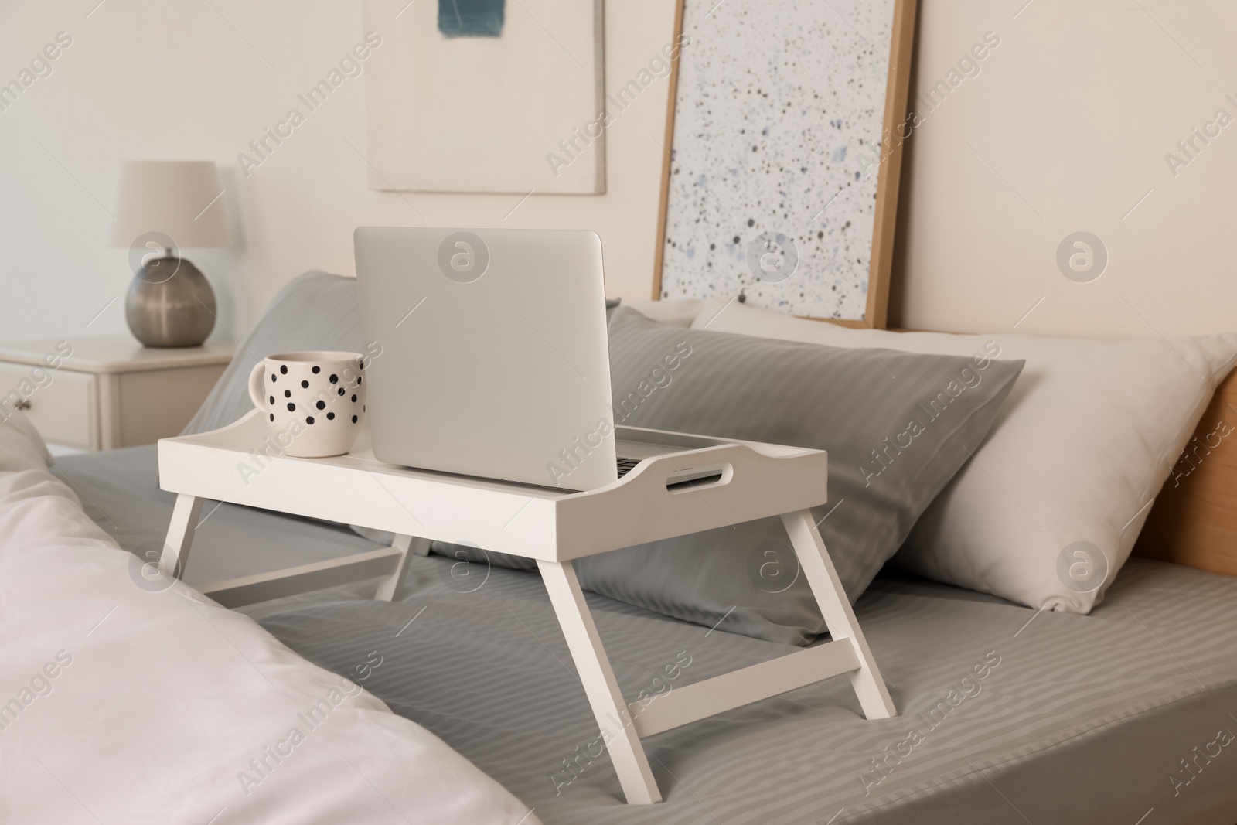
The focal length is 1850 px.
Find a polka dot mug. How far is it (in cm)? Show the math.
Position in the image: (311, 400)
Opposite edges: (249, 377), (364, 420)
Size in pixels = √((364 - 249)² + (420 - 377)²) = 123 px
Actual size ≈ 11.0 cm
Depth = focal length · actual size / size in pixels = 1850 · 11.0 / 123 = 165.4 cm
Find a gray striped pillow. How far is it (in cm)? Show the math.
Position in the image: (792, 407)
Opposite edges: (577, 563), (1022, 363)
Size in pixels = √((1022 - 577)² + (563 - 363)²) = 488 px
Actual size ≈ 48.5 cm
Depth = focal length · actual size / size in pixels = 1850 · 48.5 / 488 = 183.9 cm
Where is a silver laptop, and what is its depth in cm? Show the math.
Position in the image: (490, 352)
Opposite edges: (371, 226), (609, 482)
Size in pixels = √((609 - 371)² + (482 - 226)²) = 350 px
Actual size ≈ 28.5 cm
Depth = focal length · actual size / size in pixels = 1850 · 28.5 / 350 = 150.6 cm
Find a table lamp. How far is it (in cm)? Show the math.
Position in the image: (160, 240)
Opposite edges: (167, 161), (170, 344)
Size in pixels = √((170 - 167)² + (344 - 161)²) = 183 px
Actual size ≈ 31.2 cm
Depth = focal length · actual size / size in pixels = 1850 · 31.2 / 183 = 315.4 cm
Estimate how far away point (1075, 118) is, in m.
2.074
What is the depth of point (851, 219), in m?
2.247
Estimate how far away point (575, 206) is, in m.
2.649
